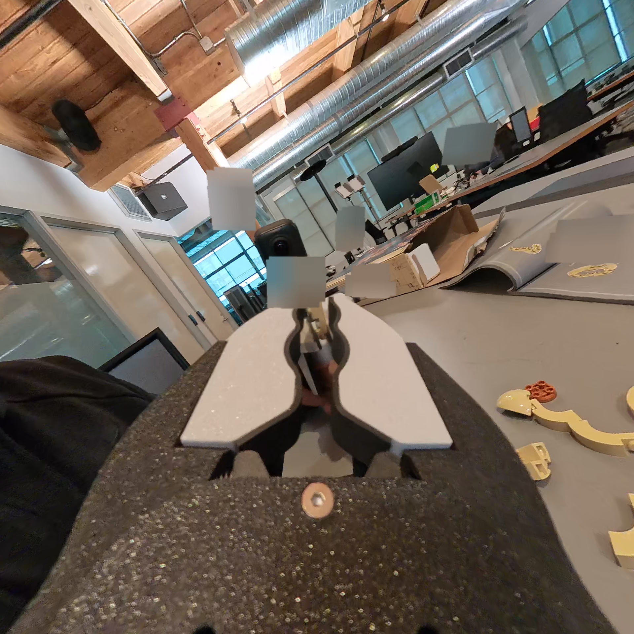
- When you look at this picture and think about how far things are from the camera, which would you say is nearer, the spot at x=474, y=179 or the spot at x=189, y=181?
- the spot at x=474, y=179
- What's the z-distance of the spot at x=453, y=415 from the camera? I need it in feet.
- about 0.2ft
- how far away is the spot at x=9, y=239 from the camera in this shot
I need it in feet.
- about 6.4ft
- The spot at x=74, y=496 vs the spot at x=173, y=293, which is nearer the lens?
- the spot at x=74, y=496
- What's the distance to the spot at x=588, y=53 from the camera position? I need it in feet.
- about 15.8ft
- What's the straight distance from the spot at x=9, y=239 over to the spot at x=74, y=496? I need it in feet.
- about 9.2ft
